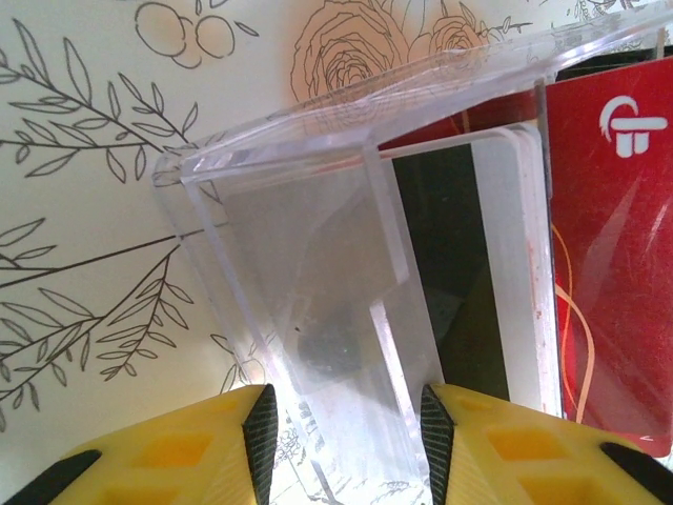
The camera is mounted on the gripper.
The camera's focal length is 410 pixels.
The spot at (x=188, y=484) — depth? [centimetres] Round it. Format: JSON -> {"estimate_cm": 5}
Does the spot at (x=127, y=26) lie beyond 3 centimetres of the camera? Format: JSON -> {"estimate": true}
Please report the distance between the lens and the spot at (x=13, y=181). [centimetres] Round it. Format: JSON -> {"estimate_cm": 7}
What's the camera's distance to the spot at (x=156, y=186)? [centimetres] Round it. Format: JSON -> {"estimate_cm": 8}
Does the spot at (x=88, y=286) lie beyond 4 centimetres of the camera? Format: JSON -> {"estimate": true}
